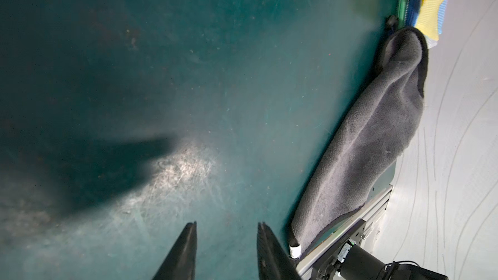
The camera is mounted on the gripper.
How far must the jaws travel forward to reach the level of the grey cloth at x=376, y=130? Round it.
About 17 cm.
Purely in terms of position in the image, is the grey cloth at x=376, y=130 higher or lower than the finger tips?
Higher.
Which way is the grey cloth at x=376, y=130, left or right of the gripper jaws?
Right.
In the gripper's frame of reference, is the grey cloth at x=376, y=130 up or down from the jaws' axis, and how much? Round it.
Down 3 cm.
